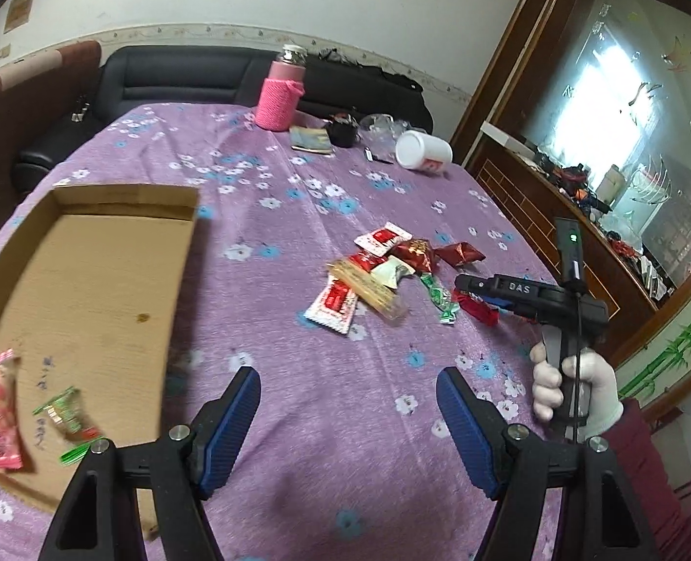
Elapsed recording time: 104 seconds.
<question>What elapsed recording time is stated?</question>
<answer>104 seconds.</answer>
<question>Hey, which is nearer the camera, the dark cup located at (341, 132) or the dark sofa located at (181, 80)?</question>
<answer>dark cup</answer>
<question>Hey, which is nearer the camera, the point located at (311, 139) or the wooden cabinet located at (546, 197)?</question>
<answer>point located at (311, 139)</answer>
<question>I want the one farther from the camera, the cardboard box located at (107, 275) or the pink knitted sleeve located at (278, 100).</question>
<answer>pink knitted sleeve</answer>
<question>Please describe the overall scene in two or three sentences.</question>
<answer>A table covered with a purple floral cloth holds a small pile of wrapped items, an open box and several containers towards the back. A gloved hand holds a black handheld device on the right, while dark gripper jaws with blue pads extend into the foreground. A dark sofa stands behind the table.</answer>
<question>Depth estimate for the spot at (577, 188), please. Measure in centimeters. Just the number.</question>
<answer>89.1</answer>
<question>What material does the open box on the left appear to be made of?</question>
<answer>It appears to be made of cardboard.</answer>
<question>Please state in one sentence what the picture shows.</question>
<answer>The picture shows a gripper's view of a cloth-covered table with colourful wrapped items, an open box and a person's gloved hand holding a black device.</answer>
